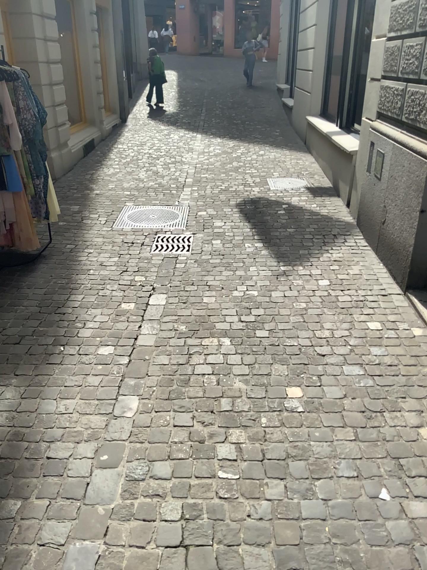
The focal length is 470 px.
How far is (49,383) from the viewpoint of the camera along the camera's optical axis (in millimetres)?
2549

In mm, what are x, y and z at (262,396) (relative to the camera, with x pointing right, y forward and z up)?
(259, 2451, -611)

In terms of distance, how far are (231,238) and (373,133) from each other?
1.61 metres

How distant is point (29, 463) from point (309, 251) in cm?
308

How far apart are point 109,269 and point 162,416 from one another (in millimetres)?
1962

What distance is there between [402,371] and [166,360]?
1.34m

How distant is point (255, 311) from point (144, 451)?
1.46 meters

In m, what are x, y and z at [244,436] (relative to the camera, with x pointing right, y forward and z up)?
(0.15, 2.18, -0.73)

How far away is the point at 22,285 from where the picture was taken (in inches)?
146

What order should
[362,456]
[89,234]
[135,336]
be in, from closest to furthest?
[362,456], [135,336], [89,234]

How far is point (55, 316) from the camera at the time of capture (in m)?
3.23

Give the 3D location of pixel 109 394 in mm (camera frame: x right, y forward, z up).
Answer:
(-544, 2473, -605)

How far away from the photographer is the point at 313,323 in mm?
3148

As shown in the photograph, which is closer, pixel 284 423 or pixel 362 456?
pixel 362 456

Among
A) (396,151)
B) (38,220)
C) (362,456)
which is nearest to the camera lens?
(362,456)

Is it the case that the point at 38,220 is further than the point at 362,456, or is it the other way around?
the point at 38,220

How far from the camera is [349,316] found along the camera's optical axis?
127 inches

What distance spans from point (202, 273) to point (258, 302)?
0.69 m

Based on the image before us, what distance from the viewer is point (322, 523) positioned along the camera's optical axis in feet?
5.74

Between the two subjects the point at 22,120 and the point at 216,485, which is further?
the point at 22,120

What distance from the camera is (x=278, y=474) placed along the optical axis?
1.97 m

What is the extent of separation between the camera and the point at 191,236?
15.5 feet

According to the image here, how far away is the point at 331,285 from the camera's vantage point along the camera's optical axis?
3693mm
